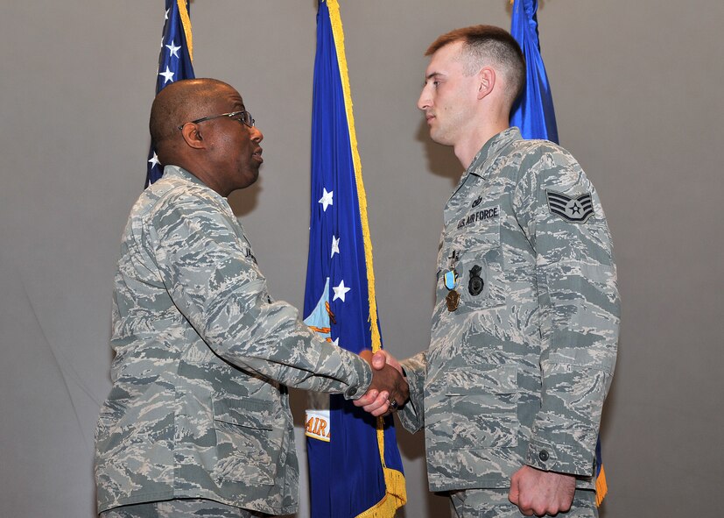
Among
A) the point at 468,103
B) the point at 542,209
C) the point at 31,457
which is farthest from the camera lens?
the point at 31,457

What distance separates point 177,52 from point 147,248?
4.80 ft

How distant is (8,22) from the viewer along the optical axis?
3.53 m

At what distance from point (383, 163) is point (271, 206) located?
0.63 metres

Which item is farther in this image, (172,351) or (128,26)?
(128,26)

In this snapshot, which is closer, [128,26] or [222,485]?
[222,485]

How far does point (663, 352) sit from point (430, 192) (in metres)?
1.37

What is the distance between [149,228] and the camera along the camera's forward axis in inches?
81.0

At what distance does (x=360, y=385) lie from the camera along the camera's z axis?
2182 millimetres

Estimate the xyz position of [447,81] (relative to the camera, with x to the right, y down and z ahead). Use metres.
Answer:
(0.29, -0.60, 2.46)

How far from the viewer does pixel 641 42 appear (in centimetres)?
348

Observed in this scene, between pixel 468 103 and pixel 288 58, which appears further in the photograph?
pixel 288 58

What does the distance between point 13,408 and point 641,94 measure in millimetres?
3273

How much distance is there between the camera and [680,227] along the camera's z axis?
3.36 m

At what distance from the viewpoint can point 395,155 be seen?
3854mm

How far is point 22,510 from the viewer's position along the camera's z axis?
10.8ft

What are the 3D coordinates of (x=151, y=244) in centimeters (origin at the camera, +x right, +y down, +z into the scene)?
(-59, -4, 204)

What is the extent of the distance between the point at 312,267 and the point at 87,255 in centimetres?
124

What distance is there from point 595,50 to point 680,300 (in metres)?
1.27

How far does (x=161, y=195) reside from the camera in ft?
7.02

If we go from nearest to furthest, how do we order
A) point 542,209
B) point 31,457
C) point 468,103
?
point 542,209 → point 468,103 → point 31,457

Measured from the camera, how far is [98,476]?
1.95 meters

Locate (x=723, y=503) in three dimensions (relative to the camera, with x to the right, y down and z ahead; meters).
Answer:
(1.58, 1.06, 3.17)
